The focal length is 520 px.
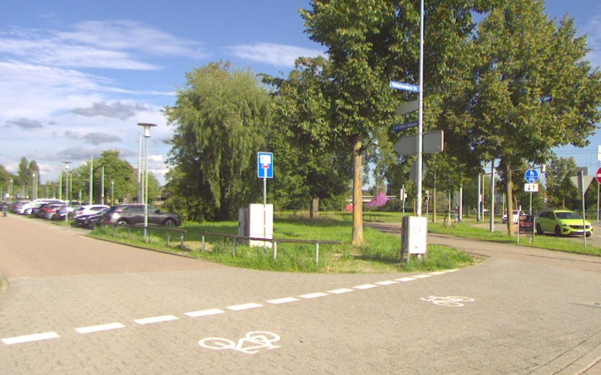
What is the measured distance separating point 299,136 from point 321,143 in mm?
661

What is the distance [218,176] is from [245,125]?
3884mm

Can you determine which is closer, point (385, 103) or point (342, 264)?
point (342, 264)

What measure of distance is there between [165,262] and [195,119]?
70.4 ft

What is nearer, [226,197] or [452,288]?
[452,288]

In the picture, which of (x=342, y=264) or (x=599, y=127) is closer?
(x=342, y=264)

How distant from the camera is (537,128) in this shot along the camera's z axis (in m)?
20.8

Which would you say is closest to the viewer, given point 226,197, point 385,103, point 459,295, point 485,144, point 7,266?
point 459,295

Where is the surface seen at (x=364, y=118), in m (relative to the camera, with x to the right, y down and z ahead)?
(1.87, -1.91, 15.02)

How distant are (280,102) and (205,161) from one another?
75.6 feet

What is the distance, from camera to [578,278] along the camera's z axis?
431 inches

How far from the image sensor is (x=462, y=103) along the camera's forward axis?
74.9 ft

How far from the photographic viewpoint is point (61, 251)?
60.1 ft

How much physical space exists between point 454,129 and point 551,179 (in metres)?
55.6

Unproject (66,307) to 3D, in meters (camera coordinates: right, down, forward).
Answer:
(-3.29, 1.63, 7.51)

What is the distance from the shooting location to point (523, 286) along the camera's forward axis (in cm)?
979

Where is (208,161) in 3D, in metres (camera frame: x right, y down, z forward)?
(-6.34, -1.75, 36.69)

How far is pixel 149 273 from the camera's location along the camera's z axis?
11747 millimetres

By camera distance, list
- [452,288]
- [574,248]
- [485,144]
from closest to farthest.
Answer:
[452,288], [574,248], [485,144]

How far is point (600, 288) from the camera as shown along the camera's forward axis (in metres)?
9.61

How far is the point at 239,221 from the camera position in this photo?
19666 mm

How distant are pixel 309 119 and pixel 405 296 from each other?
759 cm

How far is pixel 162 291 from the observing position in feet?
28.9
